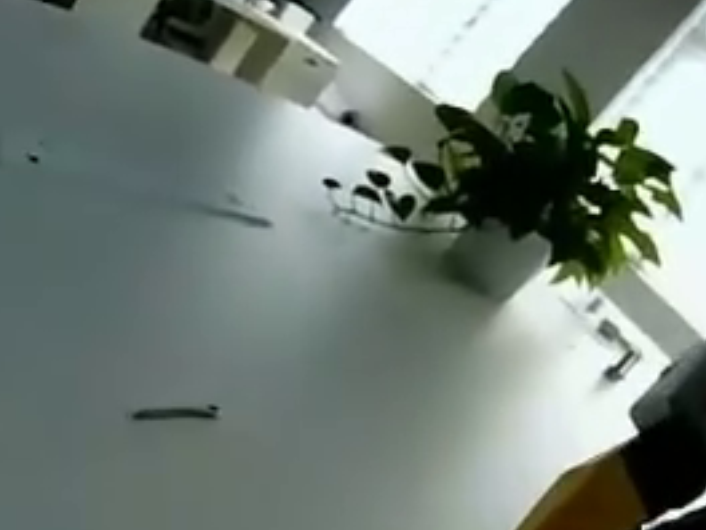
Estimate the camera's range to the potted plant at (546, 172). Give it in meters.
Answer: 0.782 metres.
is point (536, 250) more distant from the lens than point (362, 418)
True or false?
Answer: True.
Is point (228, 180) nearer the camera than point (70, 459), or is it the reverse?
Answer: Point (70, 459).
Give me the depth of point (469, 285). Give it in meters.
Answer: 0.848 metres.
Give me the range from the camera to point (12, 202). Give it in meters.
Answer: 0.342 metres.
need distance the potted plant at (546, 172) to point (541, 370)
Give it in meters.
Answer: 0.288 metres.
